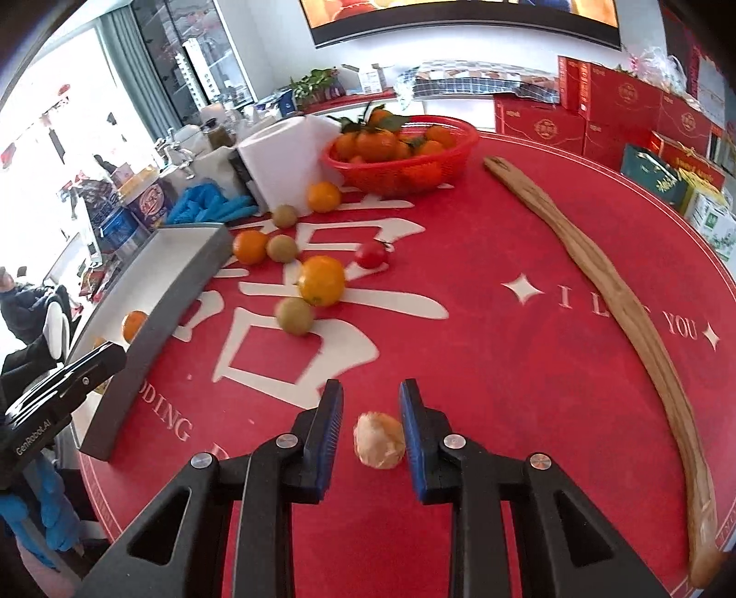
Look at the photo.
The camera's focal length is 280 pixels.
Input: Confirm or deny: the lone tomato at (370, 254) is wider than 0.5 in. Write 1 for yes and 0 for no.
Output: 1
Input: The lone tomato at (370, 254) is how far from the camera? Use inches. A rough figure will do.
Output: 8 in
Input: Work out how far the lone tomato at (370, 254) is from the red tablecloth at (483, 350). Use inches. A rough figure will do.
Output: 4 in
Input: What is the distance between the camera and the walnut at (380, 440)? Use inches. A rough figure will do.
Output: 4 in
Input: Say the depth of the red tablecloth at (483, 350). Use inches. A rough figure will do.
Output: 6 in
